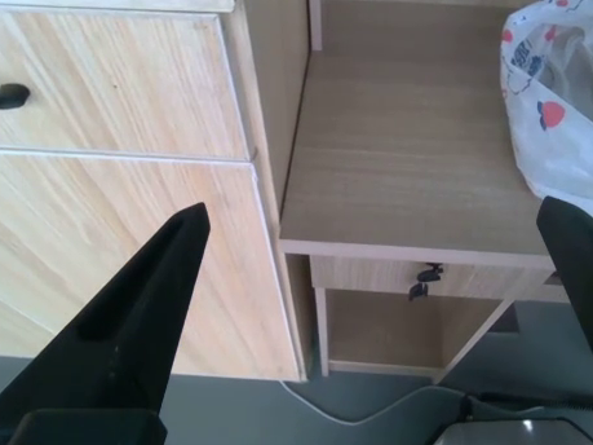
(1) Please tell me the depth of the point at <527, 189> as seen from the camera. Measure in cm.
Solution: Roughly 46.6cm.
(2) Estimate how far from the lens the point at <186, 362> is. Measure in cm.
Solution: 92.9cm.
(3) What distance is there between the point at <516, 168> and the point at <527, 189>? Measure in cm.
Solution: Roughly 3.2cm.
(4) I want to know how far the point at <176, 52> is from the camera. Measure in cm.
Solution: About 28.0cm from the camera.
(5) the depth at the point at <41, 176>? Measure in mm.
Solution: It's about 409mm away.
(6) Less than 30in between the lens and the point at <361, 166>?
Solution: yes
